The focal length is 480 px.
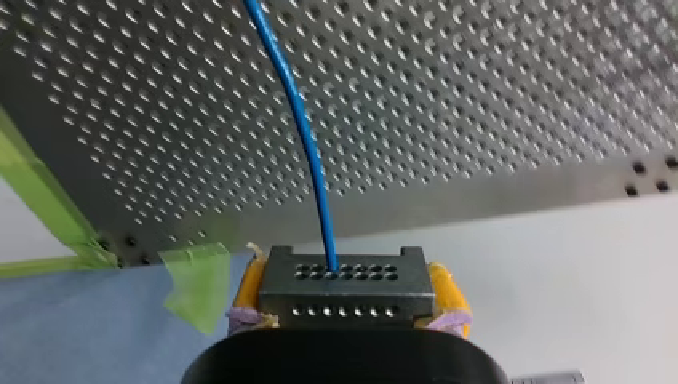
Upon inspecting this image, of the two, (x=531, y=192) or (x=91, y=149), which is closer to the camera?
(x=91, y=149)

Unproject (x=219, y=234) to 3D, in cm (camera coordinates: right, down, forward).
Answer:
(-12.4, 3.0, 49.3)

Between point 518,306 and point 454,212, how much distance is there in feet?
0.84

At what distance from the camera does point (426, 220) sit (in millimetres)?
491

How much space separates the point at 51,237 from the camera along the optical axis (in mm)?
492

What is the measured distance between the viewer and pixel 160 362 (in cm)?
67.4

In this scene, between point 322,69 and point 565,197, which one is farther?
point 565,197

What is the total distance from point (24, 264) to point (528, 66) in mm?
542

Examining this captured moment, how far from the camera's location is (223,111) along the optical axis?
1.270 feet

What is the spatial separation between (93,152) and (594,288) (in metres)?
0.61

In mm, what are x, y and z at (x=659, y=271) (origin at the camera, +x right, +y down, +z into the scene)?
(414, 86, 628)

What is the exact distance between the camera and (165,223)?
0.48m

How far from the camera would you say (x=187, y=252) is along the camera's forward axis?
0.51 m

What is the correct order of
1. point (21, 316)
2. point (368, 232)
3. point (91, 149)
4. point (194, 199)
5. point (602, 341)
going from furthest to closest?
point (602, 341) → point (21, 316) → point (368, 232) → point (194, 199) → point (91, 149)

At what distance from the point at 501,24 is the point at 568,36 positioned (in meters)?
0.05

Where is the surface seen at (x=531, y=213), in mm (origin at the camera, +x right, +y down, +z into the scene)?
(194, 8, 490)

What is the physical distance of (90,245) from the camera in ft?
1.63

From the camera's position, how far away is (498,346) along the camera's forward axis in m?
0.76

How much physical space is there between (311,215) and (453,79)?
190 mm

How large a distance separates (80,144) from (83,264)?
18.0cm

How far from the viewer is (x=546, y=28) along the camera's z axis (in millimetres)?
350

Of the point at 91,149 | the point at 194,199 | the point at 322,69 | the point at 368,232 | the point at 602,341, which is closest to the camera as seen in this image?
the point at 322,69

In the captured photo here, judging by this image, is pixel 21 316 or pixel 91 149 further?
pixel 21 316
